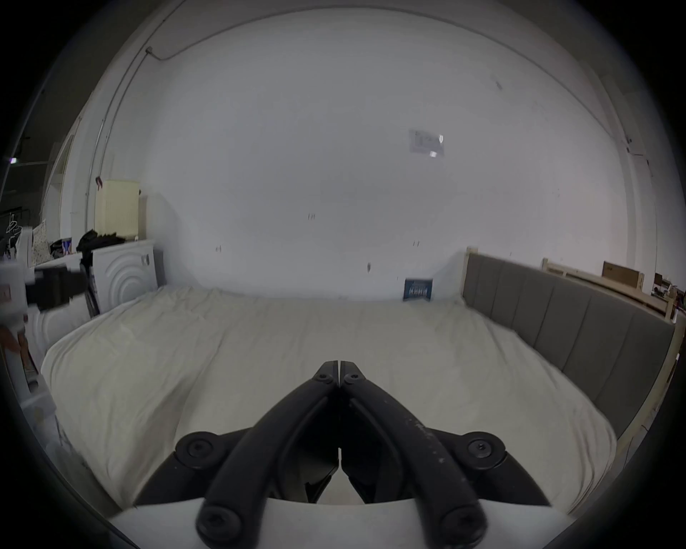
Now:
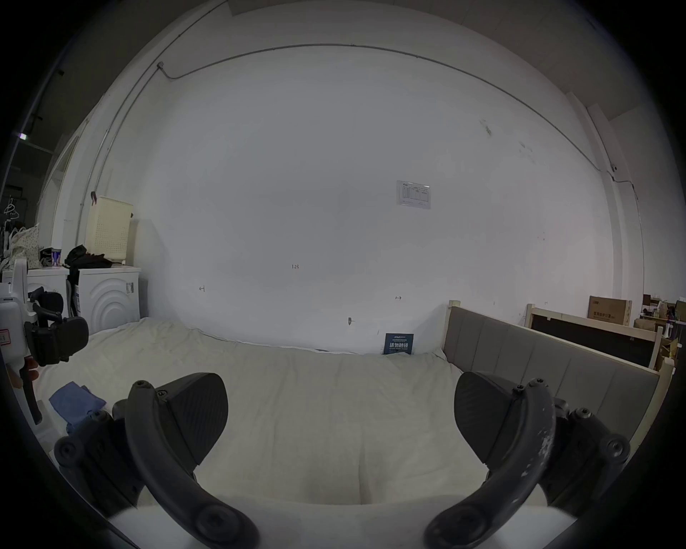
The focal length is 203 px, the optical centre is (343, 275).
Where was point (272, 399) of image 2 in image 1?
[297, 342]
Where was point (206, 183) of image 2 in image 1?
[214, 146]
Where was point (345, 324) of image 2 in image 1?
[363, 271]
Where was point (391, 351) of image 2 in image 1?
[411, 297]
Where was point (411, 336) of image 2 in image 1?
[429, 282]
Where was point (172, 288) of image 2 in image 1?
[187, 253]
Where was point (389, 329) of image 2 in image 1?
[408, 275]
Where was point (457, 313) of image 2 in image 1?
[475, 259]
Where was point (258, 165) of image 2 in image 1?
[266, 122]
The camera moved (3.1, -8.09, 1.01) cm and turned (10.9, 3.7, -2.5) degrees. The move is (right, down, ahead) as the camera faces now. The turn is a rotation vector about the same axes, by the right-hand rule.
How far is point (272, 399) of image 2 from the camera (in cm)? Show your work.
In image 1: (297, 342)
Lens distortion: too large to triangulate
Depth by eye: about 57.6 cm
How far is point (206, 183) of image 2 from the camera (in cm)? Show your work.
In image 1: (214, 146)
Lens distortion: too large to triangulate
Depth by eye: about 112.9 cm
